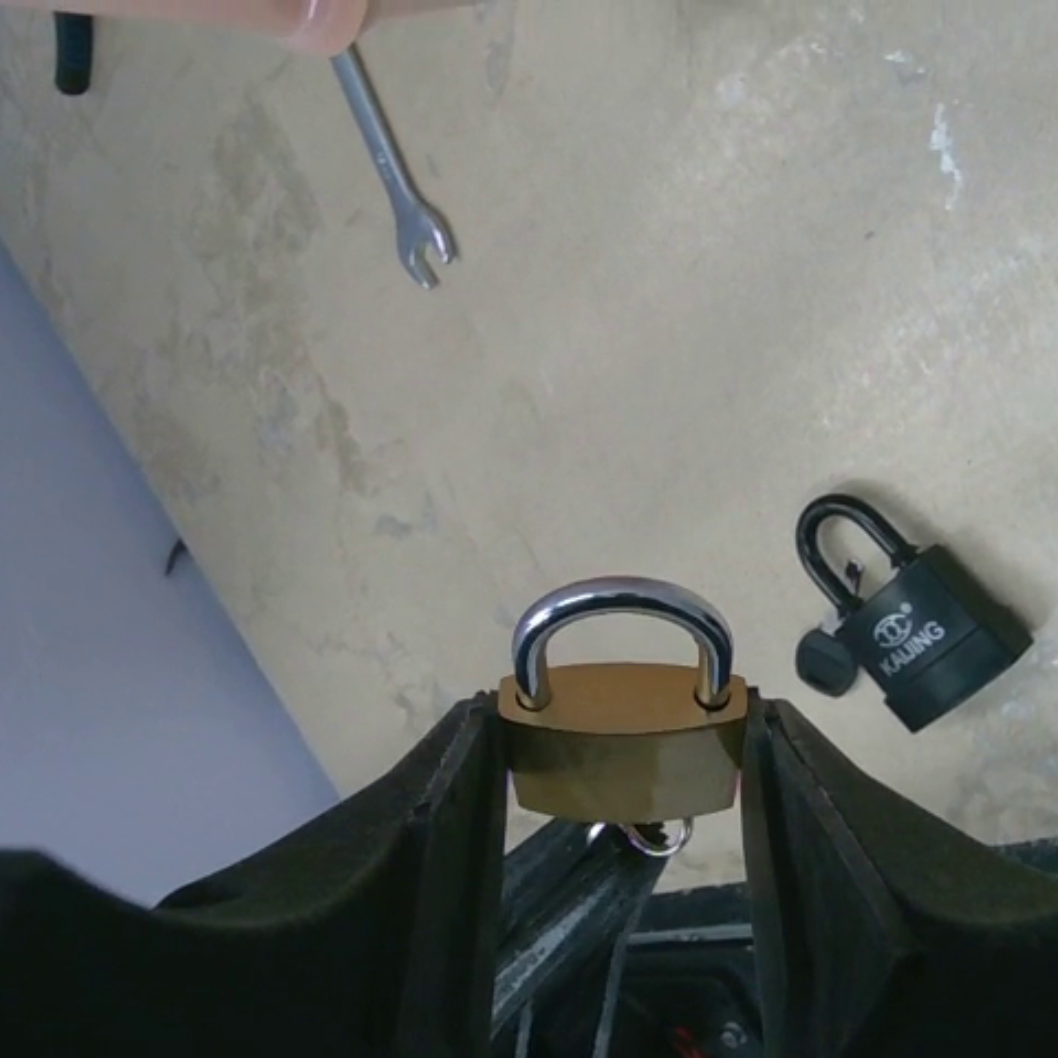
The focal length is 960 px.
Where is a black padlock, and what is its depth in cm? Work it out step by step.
Pixel: (931, 638)
Opposite edges: (827, 496), (975, 690)
Size in pixels = √((975 - 827)² + (690 - 496)²) = 244 px
Physical size ≈ 8.5 cm
Distance from the camera = focal length × physical size / size in pixels = 960 × 8.5 / 244 = 33.4 cm
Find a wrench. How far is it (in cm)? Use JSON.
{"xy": [419, 221], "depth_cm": 43.9}
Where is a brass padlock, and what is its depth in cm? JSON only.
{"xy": [627, 728], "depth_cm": 15.5}
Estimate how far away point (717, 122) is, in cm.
33.1
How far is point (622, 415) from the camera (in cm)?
41.4
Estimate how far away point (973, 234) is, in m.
0.292
